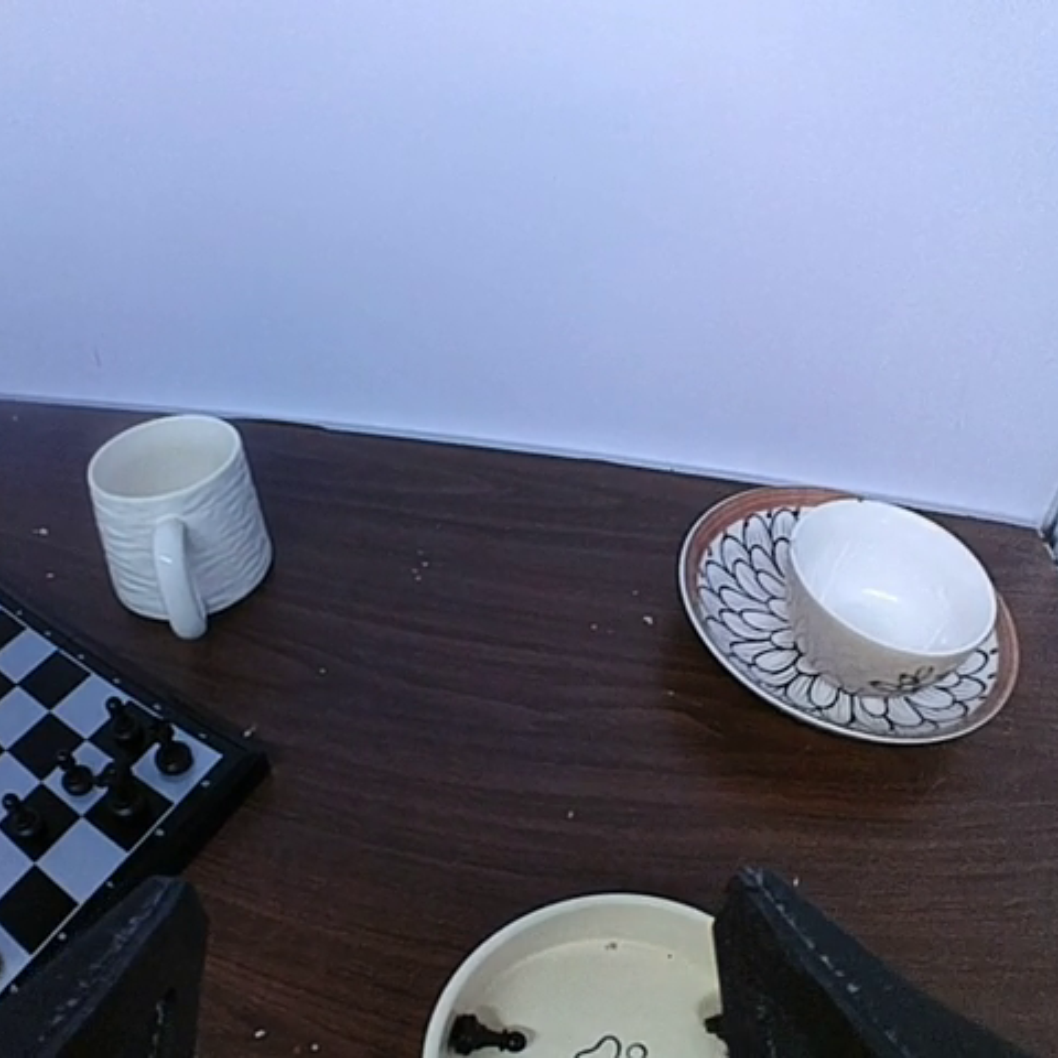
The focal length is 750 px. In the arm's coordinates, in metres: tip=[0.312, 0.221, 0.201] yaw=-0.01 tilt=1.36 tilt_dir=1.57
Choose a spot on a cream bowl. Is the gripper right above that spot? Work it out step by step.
Cream bowl: at (891, 600)
Where the gripper would land: below the picture
Offset right in the picture ~ 0.235 m
Offset up in the picture ~ 0.228 m
Picture right, in the arm's axes = (cos(yaw), sin(yaw)) = (cos(-0.01), sin(-0.01)) = (1.000, -0.010)
Picture up, in the arm's axes = (-sin(yaw), cos(yaw)) = (0.010, 1.000)
Move = offset right * picture right + offset up * picture up = 0.235 * (1.000, -0.010) + 0.228 * (0.010, 1.000) = (0.237, 0.226) m
Goal = tip + move = (0.312, 0.221) + (0.237, 0.226) = (0.549, 0.447) m
Distance to move = sqrt(0.237**2 + 0.226**2) = 0.327 m
Lined up (within 0.02 m)? 0.327 >= 0.02, so no
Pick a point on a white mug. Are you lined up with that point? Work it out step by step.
White mug: at (186, 541)
Where the gripper would land: below the picture
Offset right in the picture ~ -0.141 m
Offset up in the picture ~ 0.246 m
Picture right, in the arm's axes = (cos(yaw), sin(yaw)) = (cos(-0.01), sin(-0.01)) = (1.000, -0.010)
Picture up, in the arm's axes = (-sin(yaw), cos(yaw)) = (0.010, 1.000)
Move = offset right * picture right + offset up * picture up = -0.141 * (1.000, -0.010) + 0.246 * (0.010, 1.000) = (-0.139, 0.247) m
Goal = tip + move = (0.312, 0.221) + (-0.139, 0.247) = (0.173, 0.468) m
Distance to move = sqrt((-0.139)**2 + 0.247**2) = 0.283 m
Lined up (within 0.02 m)? 0.283 >= 0.02, so no
